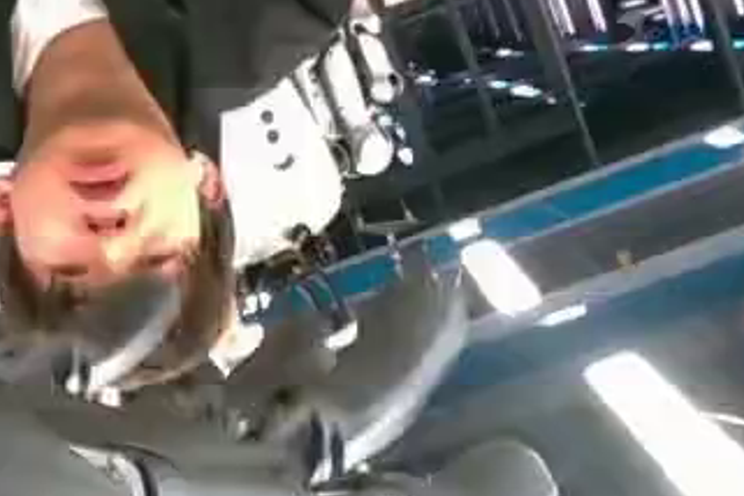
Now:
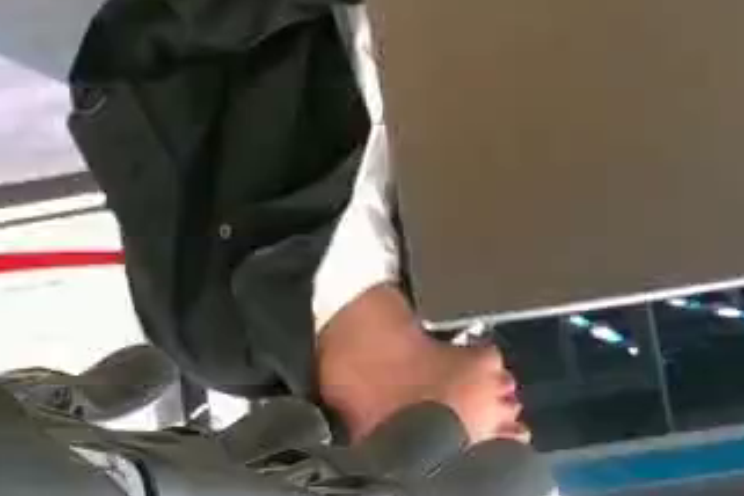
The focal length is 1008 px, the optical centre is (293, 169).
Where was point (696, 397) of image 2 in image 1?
[616, 132]
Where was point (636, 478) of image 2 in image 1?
[567, 214]
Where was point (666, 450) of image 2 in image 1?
[591, 183]
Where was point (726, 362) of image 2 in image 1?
[643, 96]
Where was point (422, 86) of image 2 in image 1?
out of view
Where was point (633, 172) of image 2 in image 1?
out of view
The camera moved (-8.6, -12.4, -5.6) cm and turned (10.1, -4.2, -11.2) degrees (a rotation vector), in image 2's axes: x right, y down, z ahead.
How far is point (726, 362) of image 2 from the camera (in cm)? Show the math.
Match in image 1: (643, 96)
Lens distortion: small
With the camera's turn undone = (643, 96) rotated by (-10.1, 4.2, 11.2) degrees = (722, 353)
Parallax in y = 353 - 362 = -9 px, too small to triangulate
Depth by eye ≈ 568.3 cm
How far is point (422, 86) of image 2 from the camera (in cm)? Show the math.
Match in image 1: out of view, so can't triangulate
Depth by eye ≈ 34.5 cm
